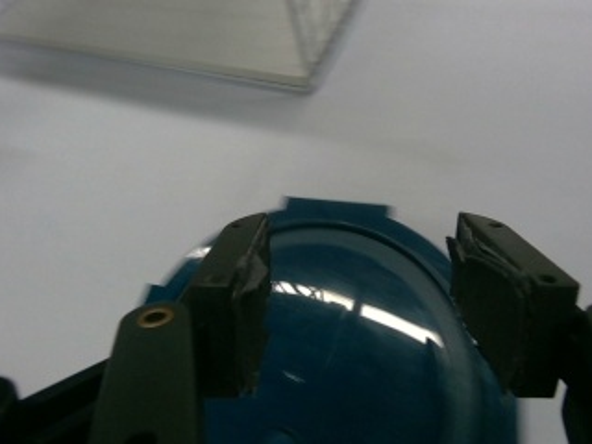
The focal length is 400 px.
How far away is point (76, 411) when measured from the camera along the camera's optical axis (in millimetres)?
68

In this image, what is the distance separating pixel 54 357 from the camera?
0.256 meters

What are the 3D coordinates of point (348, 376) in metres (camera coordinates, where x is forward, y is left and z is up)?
(0.203, -0.027, -0.079)

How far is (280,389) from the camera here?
20.8cm

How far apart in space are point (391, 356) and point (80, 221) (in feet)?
0.794

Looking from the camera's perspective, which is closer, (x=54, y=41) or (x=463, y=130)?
(x=463, y=130)

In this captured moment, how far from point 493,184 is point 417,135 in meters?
0.062

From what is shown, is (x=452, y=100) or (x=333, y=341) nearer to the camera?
(x=333, y=341)

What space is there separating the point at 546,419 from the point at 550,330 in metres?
0.153

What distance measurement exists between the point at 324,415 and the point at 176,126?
9.67 inches

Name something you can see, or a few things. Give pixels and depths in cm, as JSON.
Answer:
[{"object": "blue dome", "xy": [357, 356], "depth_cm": 20.5}]

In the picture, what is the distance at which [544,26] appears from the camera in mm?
292

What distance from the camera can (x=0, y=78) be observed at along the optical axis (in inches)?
16.63

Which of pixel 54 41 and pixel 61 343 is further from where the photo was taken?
pixel 54 41

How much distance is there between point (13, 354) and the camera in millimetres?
265

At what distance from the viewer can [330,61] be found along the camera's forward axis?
1.076 ft

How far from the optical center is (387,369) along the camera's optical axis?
0.654ft

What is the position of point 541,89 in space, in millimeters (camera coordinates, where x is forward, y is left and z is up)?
(266, -172, 93)
